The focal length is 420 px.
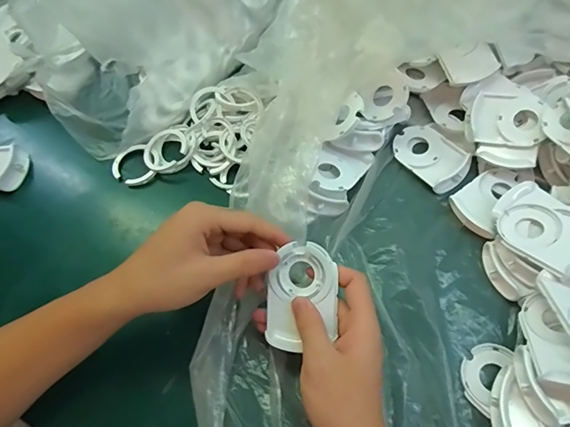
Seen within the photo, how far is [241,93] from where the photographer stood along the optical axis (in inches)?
19.29

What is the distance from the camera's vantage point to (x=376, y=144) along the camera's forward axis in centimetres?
43.3

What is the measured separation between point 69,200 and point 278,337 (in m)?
0.285

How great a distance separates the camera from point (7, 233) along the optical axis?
1.451ft

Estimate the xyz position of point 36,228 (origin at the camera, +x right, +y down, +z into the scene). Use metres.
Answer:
(-0.251, 0.015, 0.447)

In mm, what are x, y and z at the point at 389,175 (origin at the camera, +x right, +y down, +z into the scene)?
(114, -41, 444)

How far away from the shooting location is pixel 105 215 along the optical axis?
450 mm

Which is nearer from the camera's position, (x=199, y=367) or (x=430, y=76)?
(x=199, y=367)

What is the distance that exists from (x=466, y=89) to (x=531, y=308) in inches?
9.68

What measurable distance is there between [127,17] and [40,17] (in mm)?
92

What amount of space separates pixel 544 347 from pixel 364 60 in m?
0.324

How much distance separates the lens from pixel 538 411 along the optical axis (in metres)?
0.292

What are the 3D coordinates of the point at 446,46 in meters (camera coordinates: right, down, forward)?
(0.172, -0.178, 0.431)

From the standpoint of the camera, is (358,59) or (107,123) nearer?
(358,59)

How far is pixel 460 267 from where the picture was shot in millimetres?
387

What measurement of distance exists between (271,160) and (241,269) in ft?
0.426

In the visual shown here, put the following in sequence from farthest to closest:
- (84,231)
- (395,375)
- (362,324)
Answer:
1. (84,231)
2. (395,375)
3. (362,324)

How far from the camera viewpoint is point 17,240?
0.437 meters

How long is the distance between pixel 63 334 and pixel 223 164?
222 millimetres

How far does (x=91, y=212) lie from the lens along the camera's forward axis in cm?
45.4

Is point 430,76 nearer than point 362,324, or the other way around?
point 362,324

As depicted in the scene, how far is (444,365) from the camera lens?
0.324 metres

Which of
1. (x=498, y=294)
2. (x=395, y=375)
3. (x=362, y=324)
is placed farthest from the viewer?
(x=498, y=294)
